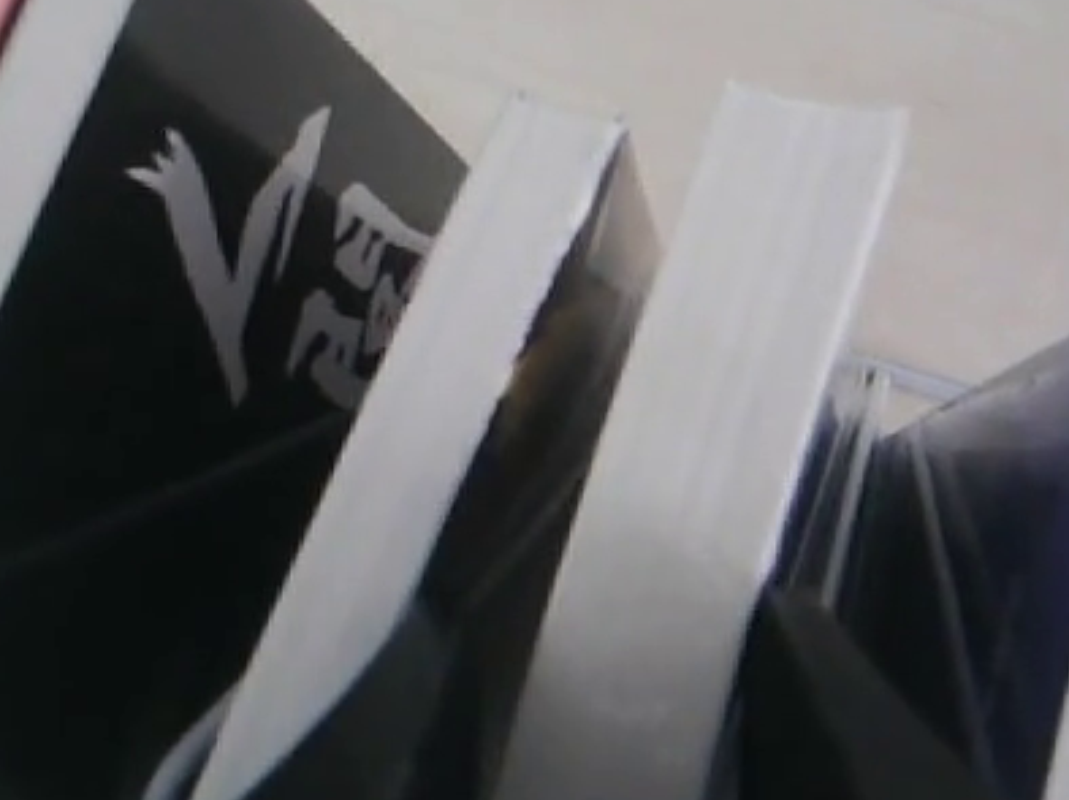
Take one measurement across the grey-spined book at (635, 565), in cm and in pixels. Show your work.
Actual size: about 1.6 cm
Edges: (567, 545), (752, 599)
Size in pixels = sqrt((752 - 567)^2 + (599 - 545)^2) = 193 px
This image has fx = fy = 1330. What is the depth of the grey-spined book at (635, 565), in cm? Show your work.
Depth = focal length * actual size / size in pixels = 1330 * 1.6 / 193 = 11.0 cm
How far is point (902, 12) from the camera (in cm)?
33.6
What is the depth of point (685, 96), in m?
0.339
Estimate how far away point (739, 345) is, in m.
0.115
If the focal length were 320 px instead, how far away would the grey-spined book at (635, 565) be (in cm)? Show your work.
Depth = focal length * actual size / size in pixels = 320 * 1.6 / 193 = 2.7 cm
